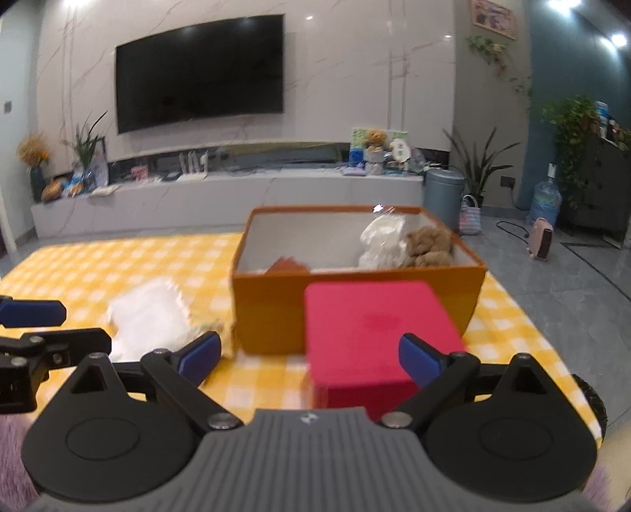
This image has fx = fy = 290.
The spot at pixel x=421, y=282 appears at a camera distance of 28 cm.
Along the camera's viewing axis, the spot at pixel x=246, y=249 is 39 cm out.
Looking through the camera, the spot at pixel x=525, y=230 is about 183 cm away.
